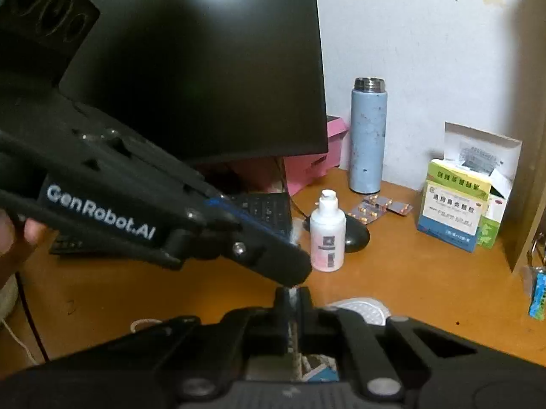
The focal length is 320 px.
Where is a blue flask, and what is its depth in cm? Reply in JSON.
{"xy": [368, 95], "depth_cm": 50.5}
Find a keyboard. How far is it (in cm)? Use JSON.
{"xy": [271, 208], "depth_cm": 52.4}
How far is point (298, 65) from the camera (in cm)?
43.7
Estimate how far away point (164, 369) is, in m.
0.063
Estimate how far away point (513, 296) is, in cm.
34.9
